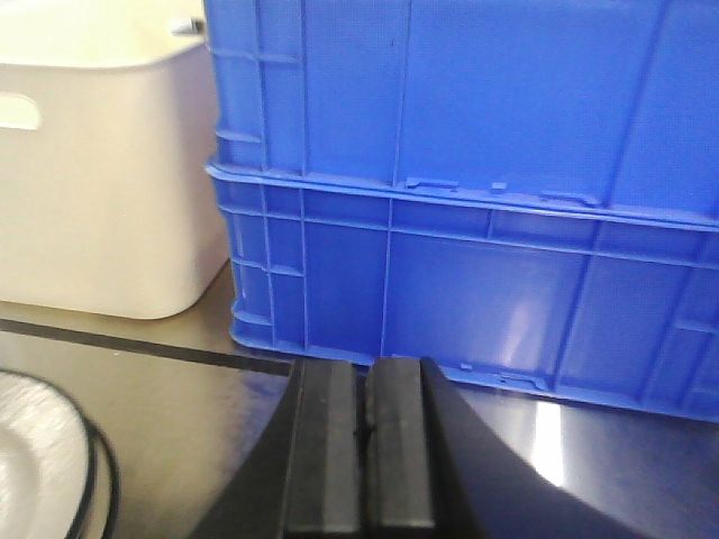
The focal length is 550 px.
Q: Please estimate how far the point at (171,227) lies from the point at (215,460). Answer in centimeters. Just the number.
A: 19.7
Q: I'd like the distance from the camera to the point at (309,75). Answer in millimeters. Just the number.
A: 359
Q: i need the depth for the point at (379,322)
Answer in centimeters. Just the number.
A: 44.8
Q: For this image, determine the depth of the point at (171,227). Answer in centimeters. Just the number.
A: 47.3
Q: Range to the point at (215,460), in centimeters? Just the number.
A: 38.5
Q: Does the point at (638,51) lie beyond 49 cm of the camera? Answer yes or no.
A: No
